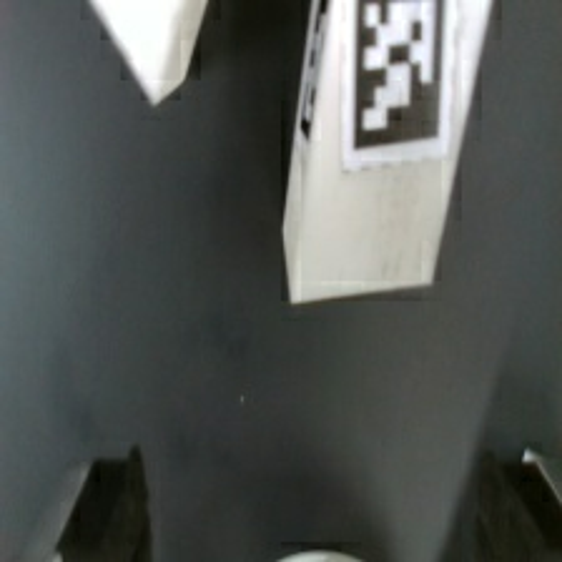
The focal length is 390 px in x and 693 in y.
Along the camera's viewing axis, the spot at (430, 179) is 0.09 meters out.
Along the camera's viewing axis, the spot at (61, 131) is 0.12 meters out.
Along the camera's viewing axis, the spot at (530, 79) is 0.13 meters out.
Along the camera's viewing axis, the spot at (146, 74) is 0.08 meters out.
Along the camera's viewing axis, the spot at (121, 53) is 0.12 meters out.
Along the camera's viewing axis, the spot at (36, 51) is 0.11 meters out.
